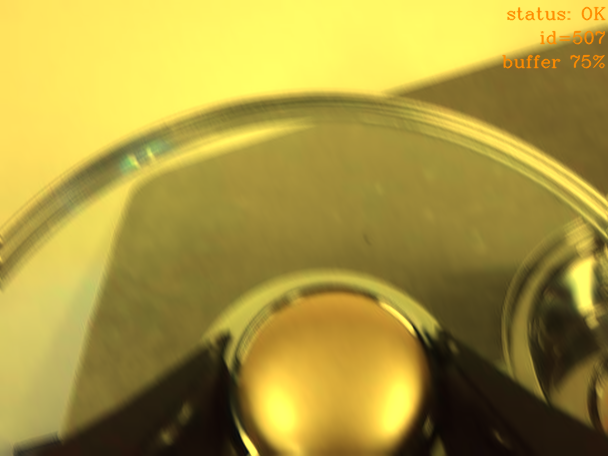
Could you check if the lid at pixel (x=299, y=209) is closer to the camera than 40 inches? Yes.
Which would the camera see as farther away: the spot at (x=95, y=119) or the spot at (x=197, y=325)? The spot at (x=95, y=119).
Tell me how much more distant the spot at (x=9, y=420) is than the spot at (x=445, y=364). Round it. About 37 inches.
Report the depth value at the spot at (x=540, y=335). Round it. About 14 inches.
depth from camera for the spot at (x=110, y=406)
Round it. About 24 inches.
